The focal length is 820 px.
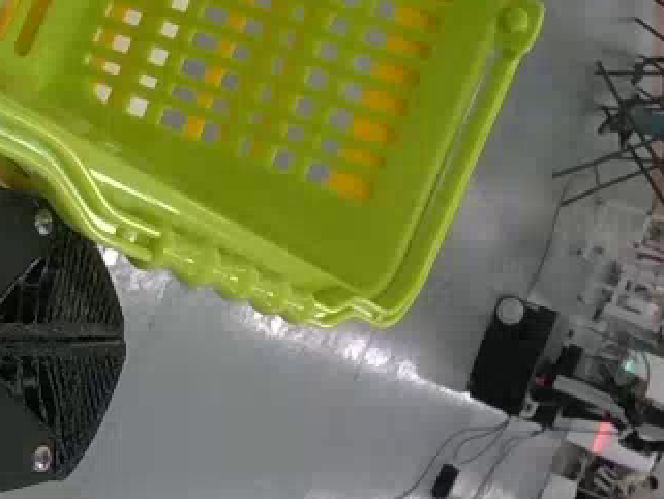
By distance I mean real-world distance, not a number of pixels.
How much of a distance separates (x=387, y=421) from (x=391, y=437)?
0.17 m

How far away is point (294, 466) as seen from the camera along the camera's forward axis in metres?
2.69

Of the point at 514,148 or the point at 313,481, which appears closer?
the point at 313,481

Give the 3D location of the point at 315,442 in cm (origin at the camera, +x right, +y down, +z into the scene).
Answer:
(-5.6, 66.3, 276.9)

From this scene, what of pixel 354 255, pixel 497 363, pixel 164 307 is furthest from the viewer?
pixel 497 363

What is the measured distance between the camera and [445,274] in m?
3.43

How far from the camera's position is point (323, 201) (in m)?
0.34

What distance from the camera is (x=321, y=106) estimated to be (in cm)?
34.8

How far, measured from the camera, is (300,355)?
245.8cm

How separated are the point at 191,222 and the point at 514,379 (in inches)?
163.54

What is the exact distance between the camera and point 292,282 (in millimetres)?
258

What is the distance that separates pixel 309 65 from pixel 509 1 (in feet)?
0.28

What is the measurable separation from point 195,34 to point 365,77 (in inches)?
3.18

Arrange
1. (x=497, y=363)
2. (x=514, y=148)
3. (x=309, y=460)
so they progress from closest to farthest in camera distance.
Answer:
(x=309, y=460) < (x=514, y=148) < (x=497, y=363)

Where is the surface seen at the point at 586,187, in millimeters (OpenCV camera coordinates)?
(1666, -407, 5295)

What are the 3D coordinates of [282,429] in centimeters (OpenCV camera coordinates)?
(-15.3, 56.3, 252.0)

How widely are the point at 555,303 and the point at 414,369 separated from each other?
2.54 meters

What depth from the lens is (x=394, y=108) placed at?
339 mm

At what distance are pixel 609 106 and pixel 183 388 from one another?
3.95 metres

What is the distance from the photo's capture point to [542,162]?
4.21 m

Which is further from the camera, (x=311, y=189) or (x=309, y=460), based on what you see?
(x=309, y=460)

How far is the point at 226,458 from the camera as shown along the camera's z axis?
88.60 inches

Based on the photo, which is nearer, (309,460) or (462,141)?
(462,141)
